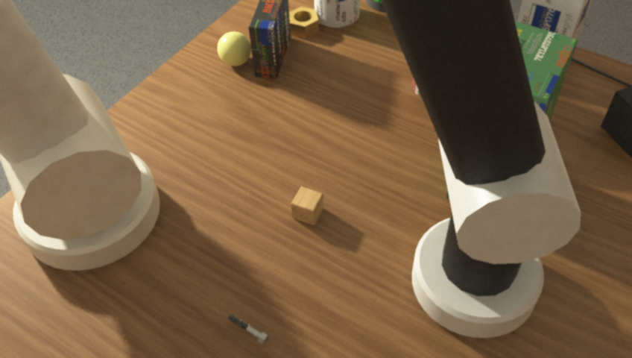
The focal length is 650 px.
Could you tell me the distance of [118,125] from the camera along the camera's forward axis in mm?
784

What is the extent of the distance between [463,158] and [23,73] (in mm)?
339

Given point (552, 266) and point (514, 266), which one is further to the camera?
point (552, 266)

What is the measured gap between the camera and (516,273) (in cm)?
57.7

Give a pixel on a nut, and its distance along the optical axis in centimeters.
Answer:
(303, 22), 87.0 centimeters

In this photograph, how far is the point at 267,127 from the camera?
0.775m

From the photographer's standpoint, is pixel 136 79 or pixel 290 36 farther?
pixel 136 79

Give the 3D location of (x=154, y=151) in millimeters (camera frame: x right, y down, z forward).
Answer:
(-186, -31, 755)

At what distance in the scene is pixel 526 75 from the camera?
419 millimetres

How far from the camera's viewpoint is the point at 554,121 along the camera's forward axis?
0.769 meters

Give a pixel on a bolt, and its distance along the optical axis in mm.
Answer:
[250,329], 599 mm

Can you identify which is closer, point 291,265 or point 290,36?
point 291,265

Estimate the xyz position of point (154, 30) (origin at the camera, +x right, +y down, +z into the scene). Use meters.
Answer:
(-0.593, -0.546, 2.398)

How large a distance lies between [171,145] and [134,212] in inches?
5.08

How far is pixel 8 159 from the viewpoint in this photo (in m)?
0.570

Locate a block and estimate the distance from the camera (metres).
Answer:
[307, 205], 0.667 metres

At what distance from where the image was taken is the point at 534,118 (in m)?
0.444

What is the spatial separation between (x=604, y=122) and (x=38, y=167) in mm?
605

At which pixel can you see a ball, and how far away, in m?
[234,48], 0.816 m

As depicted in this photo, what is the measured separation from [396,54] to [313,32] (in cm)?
11.7

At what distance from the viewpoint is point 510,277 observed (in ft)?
1.869
